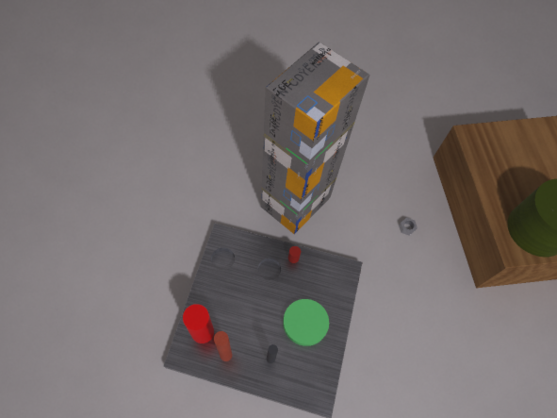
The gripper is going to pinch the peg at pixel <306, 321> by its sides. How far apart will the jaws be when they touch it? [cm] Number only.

3.6

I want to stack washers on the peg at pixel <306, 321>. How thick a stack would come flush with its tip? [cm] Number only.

0.7

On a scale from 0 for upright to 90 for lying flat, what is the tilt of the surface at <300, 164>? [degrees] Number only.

0

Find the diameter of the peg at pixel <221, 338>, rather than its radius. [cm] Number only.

1.0

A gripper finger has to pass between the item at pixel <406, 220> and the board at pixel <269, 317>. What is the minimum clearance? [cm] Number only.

5.1

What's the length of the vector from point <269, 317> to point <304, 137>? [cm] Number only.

15.3

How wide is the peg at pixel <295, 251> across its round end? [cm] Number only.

0.9

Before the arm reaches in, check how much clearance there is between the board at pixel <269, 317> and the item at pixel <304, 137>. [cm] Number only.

1.3

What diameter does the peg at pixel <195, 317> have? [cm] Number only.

1.8

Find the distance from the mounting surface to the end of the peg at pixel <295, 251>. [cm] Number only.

1.5

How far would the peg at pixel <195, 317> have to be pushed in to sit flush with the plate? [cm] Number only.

4.8

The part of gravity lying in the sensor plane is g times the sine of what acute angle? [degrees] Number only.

27

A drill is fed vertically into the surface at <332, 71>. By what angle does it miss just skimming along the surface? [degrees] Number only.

90

